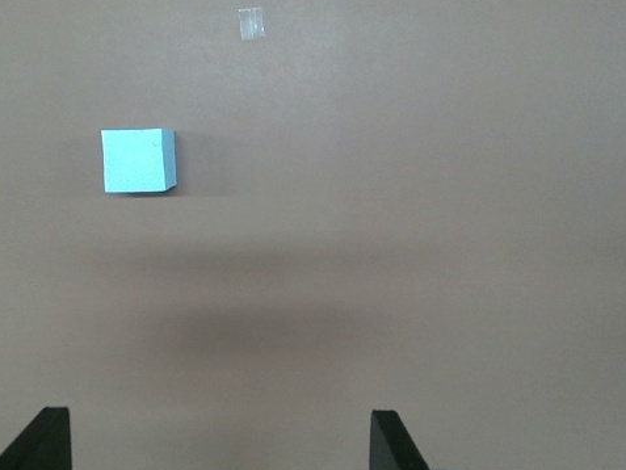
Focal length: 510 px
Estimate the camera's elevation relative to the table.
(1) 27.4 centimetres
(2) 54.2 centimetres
(2) 54.2 centimetres
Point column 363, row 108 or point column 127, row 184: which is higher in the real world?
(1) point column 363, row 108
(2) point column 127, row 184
(2) point column 127, row 184
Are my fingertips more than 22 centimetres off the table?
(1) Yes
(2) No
(1) Yes
